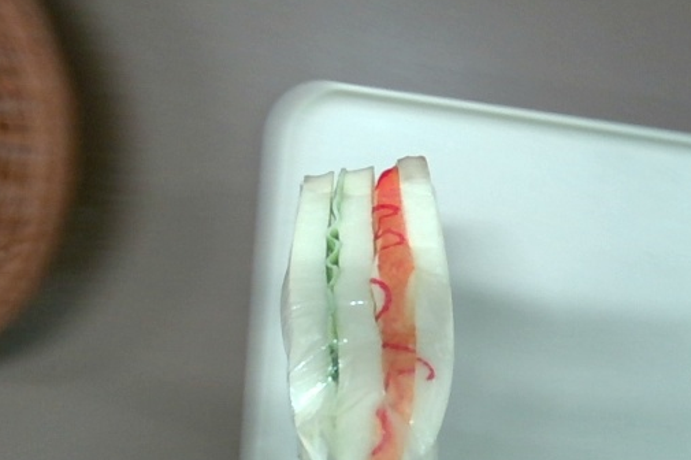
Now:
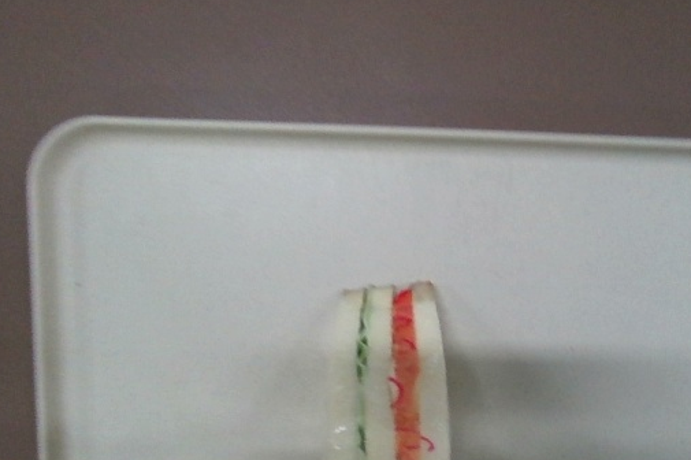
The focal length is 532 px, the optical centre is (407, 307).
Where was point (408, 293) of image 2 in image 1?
moved
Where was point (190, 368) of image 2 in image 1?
hidden
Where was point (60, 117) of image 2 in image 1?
[298, 82]
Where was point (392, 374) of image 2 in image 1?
moved
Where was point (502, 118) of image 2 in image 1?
[678, 126]
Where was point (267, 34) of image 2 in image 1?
[485, 28]
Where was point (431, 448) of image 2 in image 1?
moved
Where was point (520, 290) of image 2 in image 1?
[664, 276]
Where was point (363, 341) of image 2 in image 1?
moved
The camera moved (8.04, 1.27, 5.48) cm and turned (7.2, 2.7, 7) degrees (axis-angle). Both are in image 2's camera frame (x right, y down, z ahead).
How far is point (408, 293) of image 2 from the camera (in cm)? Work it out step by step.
In image 1: it moved, so can't triangulate
Depth: about 26.1 cm
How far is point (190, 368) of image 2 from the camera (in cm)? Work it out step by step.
In image 1: hidden, so can't triangulate
Depth: about 27.2 cm
